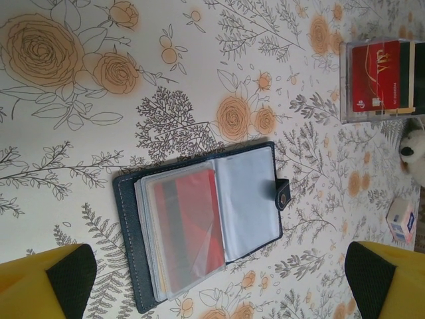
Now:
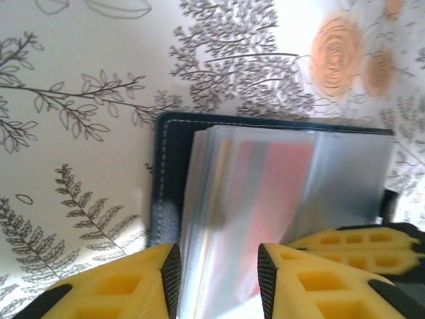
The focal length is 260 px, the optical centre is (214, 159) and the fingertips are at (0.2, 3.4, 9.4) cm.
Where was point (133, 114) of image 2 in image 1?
[119, 171]
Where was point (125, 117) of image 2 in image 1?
[115, 173]
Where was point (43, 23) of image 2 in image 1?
[72, 135]
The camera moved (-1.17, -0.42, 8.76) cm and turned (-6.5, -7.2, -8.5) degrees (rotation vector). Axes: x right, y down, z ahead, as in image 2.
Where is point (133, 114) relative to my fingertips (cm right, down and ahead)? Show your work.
Same point in image 1: (119, 171)
Lens distortion: small
Without the rotation = (119, 171) rotated by (6.5, 7.2, 8.5) degrees = (156, 130)
Parallax in x = 156 - 133 = 23 px
Pixels from centre = 156 - 214 = -58 px
Depth = (focal length * move right - pixels from centre * move ahead) / parallax = (260 * (-1.17) - (-58) * 8.76) / 23 = (-304.2 - (-508.08)) / 23 = 203.88 / 23 = 8.9 cm
Right of the camera = (x - centre x) * depth / focal length = (133 - 214) * 8.9 / 260 = -2.8 cm
Down from the camera = (y - centre y) * depth / focal length = (114 - 159) * 8.9 / 260 = -1.5 cm
From the fingertips = (right, down, depth) - fingertips = (-2.8, -1.5, 8.9) - (0.2, 3.4, 9.4) = (-3.0, -4.9, -0.5) cm
Between the fingers? no
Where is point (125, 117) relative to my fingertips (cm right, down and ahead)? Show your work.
Same point in image 1: (115, 173)
Lens distortion: small
Without the rotation = (115, 173) rotated by (6.5, 7.2, 8.5) degrees = (152, 132)
Parallax in x = 152 - 125 = 27 px
Pixels from centre = 152 - 214 = -62 px
Depth = (focal length * move right - pixels from centre * move ahead) / parallax = (260 * (-1.17) - (-62) * 8.76) / 27 = (-304.2 - (-543.12)) / 27 = 238.92 / 27 = 8.8 cm
Right of the camera = (x - centre x) * depth / focal length = (125 - 214) * 8.8 / 260 = -3.0 cm
Down from the camera = (y - centre y) * depth / focal length = (117 - 159) * 8.8 / 260 = -1.4 cm
From the fingertips = (right, down, depth) - fingertips = (-3.0, -1.4, 8.8) - (0.2, 3.4, 9.4) = (-3.2, -4.8, -0.6) cm
Between the fingers? no
